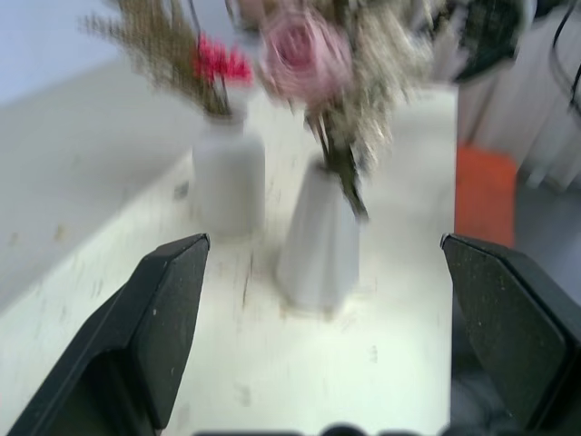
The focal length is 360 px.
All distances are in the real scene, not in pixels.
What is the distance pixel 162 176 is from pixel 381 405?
38.0 centimetres

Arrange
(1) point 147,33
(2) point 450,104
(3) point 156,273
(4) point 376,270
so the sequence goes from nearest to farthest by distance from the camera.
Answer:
(3) point 156,273
(1) point 147,33
(4) point 376,270
(2) point 450,104

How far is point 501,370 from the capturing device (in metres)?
0.077

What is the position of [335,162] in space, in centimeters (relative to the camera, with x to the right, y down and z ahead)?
(3.1, -4.0, 25.1)

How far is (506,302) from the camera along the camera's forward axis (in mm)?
75

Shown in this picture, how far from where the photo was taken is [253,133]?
14.61 inches

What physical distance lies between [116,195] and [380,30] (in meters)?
0.385

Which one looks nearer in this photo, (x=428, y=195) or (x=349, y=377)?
(x=349, y=377)

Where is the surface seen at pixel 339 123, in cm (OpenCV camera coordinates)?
(3.0, -5.9, 22.2)

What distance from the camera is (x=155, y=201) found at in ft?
1.467

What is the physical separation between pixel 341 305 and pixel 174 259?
290 mm

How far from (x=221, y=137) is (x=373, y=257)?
0.203m

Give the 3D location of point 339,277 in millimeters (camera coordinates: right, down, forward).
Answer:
(44, 53, 329)

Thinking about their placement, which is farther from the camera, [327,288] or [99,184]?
[99,184]

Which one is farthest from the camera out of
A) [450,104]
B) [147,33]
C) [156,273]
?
[450,104]

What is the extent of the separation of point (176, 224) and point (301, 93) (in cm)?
26.9

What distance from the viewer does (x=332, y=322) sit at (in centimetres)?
33.4

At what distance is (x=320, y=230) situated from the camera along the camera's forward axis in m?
0.282

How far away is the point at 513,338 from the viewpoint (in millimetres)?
73

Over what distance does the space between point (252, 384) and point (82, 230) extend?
0.874 ft

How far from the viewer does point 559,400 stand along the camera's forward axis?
0.209ft

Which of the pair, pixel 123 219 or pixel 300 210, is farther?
pixel 123 219

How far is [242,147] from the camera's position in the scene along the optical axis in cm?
35.8
